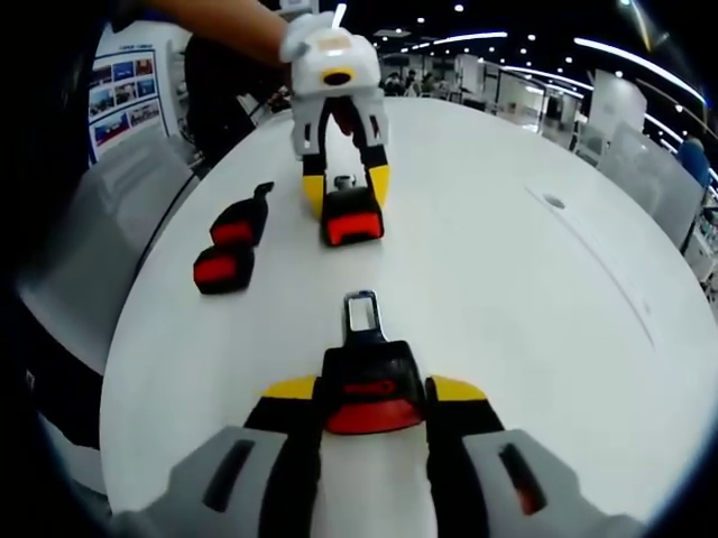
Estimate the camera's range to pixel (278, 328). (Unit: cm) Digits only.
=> 15.3
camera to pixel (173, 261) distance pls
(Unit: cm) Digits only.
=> 21.1
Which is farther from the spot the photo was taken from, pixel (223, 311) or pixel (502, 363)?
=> pixel (223, 311)
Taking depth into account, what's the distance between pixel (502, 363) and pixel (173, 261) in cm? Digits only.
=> 33.5
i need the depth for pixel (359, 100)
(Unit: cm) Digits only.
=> 18.2
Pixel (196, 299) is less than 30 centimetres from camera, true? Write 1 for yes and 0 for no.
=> 1
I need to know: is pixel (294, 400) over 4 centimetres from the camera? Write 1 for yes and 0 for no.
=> 1
